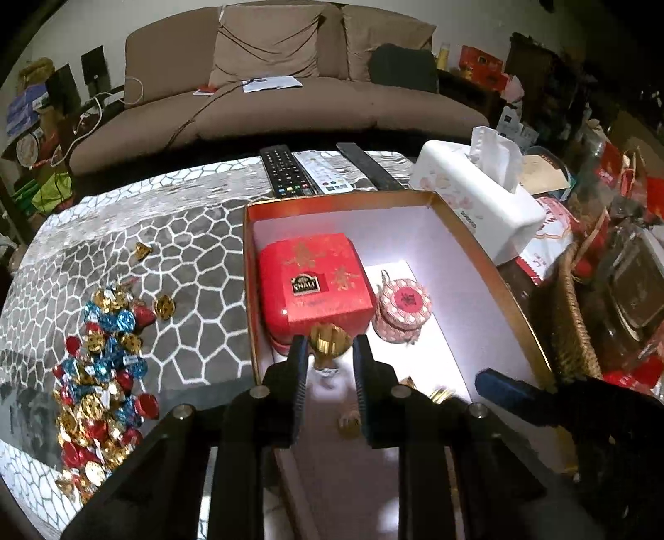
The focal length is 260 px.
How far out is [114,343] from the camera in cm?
15.8

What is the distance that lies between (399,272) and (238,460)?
240 mm

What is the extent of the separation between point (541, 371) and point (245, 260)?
19.7 cm

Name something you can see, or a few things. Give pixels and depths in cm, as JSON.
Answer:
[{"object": "red tin", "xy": [313, 287], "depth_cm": 16.8}, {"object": "worktop", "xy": [199, 258], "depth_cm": 25.8}, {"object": "gold candy", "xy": [330, 342], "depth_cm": 12.0}, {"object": "box", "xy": [469, 249], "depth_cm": 17.7}, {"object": "small round pink tin", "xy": [403, 303], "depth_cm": 19.3}]

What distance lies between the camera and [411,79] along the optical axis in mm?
984

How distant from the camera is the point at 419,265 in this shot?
25.0 centimetres

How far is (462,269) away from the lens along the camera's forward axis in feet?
0.620

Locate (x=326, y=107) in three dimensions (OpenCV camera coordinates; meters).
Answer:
(-0.016, -0.567, 0.714)

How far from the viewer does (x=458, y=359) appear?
0.668 ft

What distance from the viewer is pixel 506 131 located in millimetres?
1222

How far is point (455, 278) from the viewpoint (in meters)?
0.199

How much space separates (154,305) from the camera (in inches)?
7.88

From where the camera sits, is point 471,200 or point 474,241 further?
point 471,200

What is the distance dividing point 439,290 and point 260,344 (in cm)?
16.8

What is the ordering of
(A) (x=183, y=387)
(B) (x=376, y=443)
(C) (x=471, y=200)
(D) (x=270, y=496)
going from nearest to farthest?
1. (B) (x=376, y=443)
2. (D) (x=270, y=496)
3. (A) (x=183, y=387)
4. (C) (x=471, y=200)

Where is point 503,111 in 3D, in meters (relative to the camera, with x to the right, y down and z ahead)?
(1.126, -1.097, 1.119)

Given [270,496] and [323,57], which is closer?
[270,496]

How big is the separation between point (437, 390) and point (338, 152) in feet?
1.328
